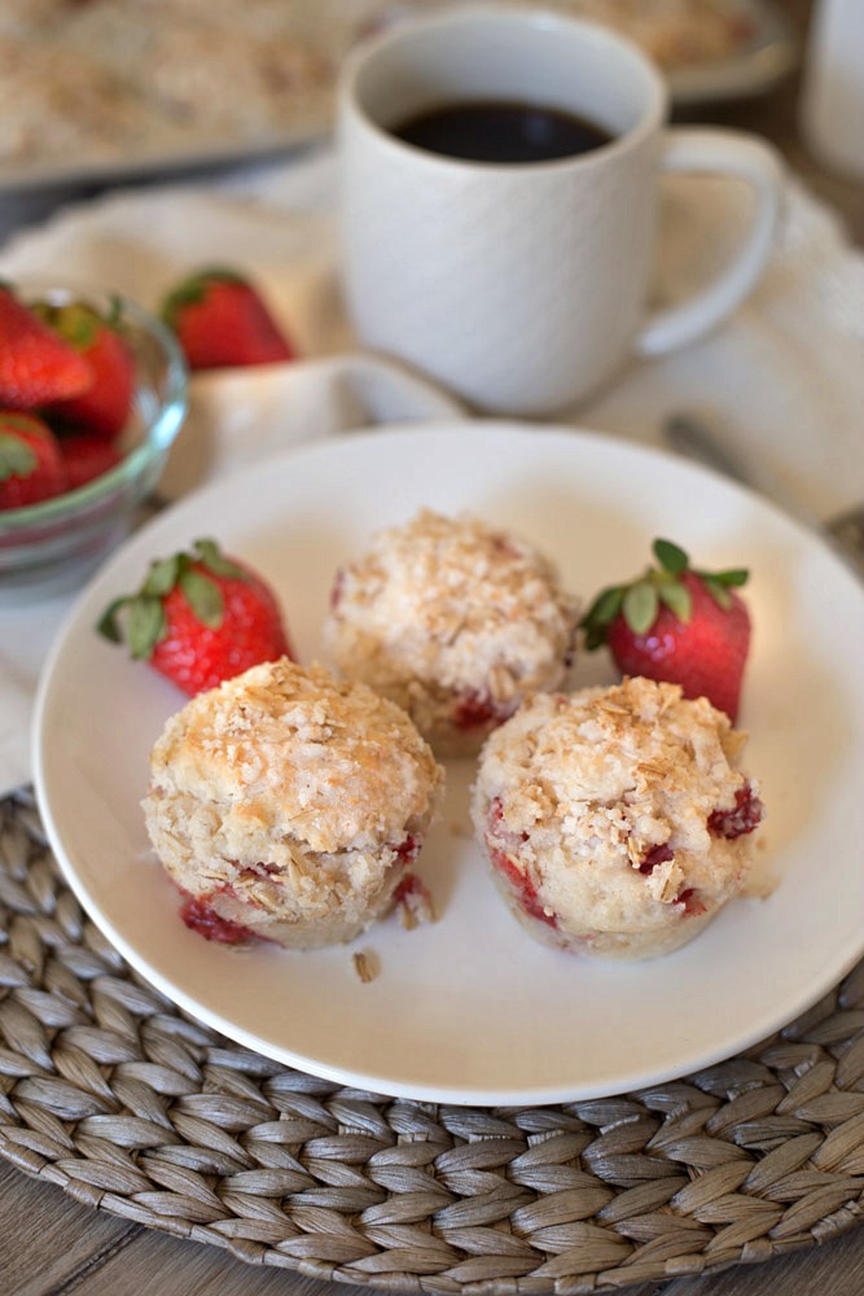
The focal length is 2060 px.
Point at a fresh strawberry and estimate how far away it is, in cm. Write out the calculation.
Pixel: (198, 618)
Endpoints: (102, 616), (281, 624)
Apparent span = √((281 − 102)² + (624 − 616)²) = 179 px
True span ≈ 4.5 cm
Distance = focal length × true span / apparent span = 2060 × 4.5 / 179 = 51.8 cm
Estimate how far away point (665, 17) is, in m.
0.76
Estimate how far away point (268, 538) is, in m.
0.57
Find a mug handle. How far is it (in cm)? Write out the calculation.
Pixel: (751, 246)
Endpoints: (692, 340), (741, 135)
Apparent span = √((741 − 692)² + (340 − 135)²) = 211 px
True span ≈ 6.5 cm
Distance = focal length × true span / apparent span = 2060 × 6.5 / 211 = 63.5 cm
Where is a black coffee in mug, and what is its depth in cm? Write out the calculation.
Pixel: (501, 131)
Endpoints: (395, 128), (610, 136)
Apparent span = √((610 − 395)² + (136 − 128)²) = 215 px
True span ≈ 6.6 cm
Distance = focal length × true span / apparent span = 2060 × 6.6 / 215 = 63.2 cm
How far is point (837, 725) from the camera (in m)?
0.52
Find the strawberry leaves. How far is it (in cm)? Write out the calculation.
Pixel: (656, 594)
Endpoints: (582, 624), (742, 568)
Apparent span = √((742 − 582)² + (624 − 568)²) = 170 px
True span ≈ 4.3 cm
Distance = focal length × true span / apparent span = 2060 × 4.3 / 170 = 52.1 cm
